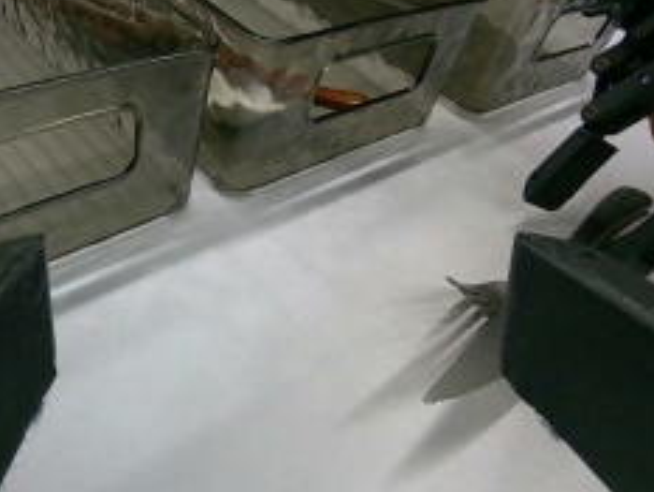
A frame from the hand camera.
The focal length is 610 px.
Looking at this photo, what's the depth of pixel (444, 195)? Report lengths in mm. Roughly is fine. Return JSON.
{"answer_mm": 316}
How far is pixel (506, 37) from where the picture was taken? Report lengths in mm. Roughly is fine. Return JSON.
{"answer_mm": 347}
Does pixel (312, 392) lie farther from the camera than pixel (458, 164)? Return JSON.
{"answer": false}
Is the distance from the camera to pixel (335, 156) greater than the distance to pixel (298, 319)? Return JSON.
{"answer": true}
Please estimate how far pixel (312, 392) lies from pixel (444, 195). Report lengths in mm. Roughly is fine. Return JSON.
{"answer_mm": 144}
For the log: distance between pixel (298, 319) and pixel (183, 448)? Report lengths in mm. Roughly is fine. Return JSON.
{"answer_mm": 68}
